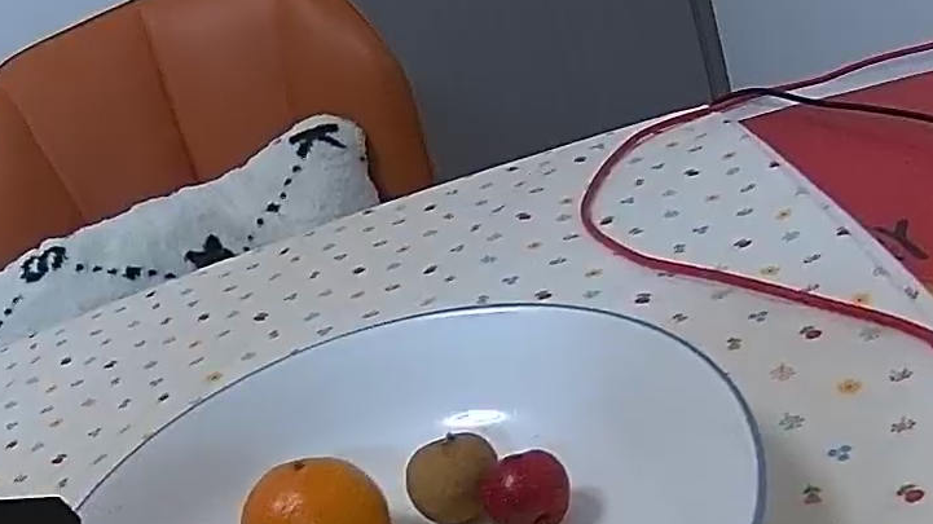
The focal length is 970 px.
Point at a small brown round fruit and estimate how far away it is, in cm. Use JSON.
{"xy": [448, 467], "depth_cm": 27.9}
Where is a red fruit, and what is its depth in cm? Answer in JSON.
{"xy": [527, 491], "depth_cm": 26.3}
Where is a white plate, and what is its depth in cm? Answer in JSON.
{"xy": [656, 444], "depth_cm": 26.2}
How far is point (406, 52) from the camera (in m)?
1.851
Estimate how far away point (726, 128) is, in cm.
50.0
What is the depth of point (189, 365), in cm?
47.4
